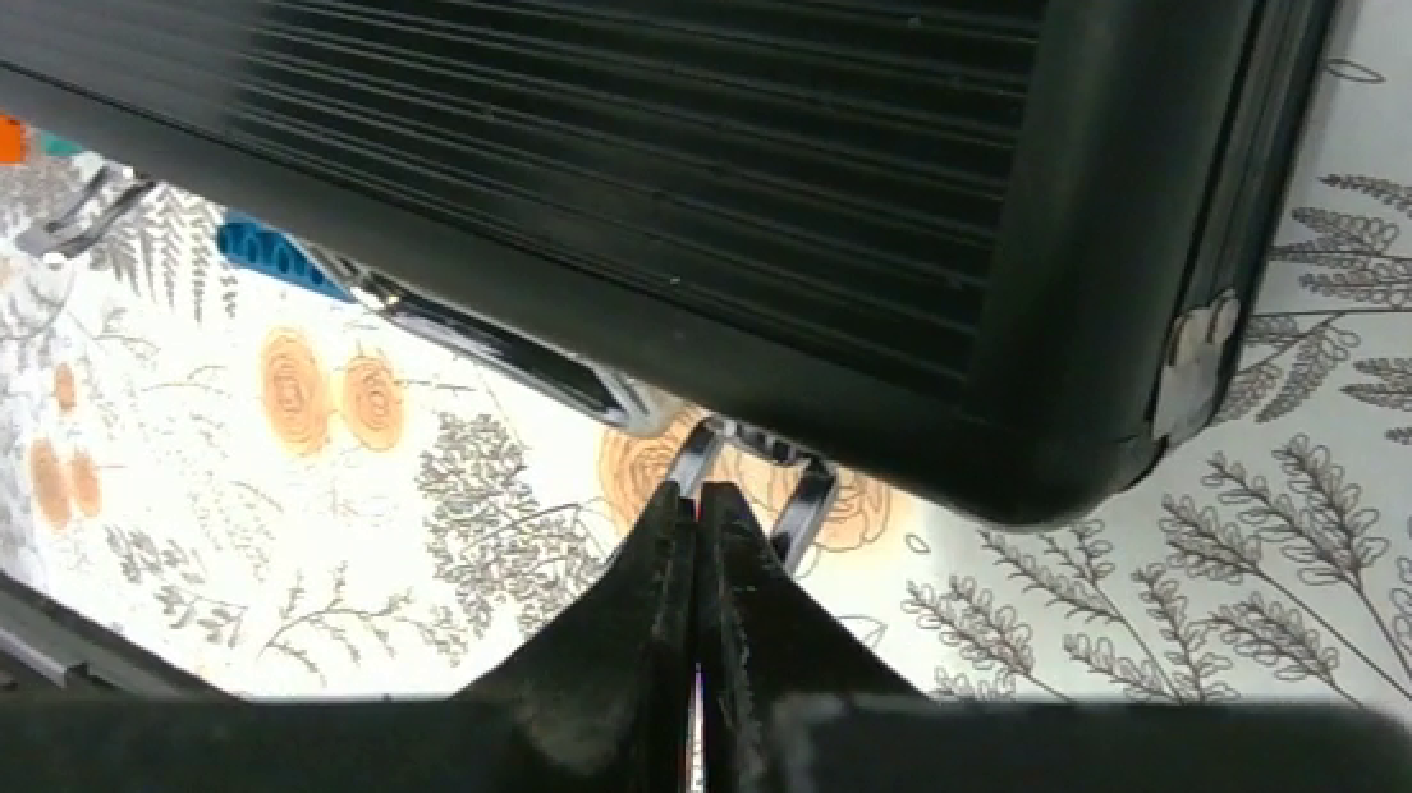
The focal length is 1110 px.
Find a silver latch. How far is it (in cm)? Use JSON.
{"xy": [1203, 328], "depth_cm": 12.6}
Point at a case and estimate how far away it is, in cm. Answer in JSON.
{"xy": [760, 54], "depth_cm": 12.4}
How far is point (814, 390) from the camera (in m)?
0.127
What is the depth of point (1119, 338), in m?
0.108
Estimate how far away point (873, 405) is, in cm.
12.2
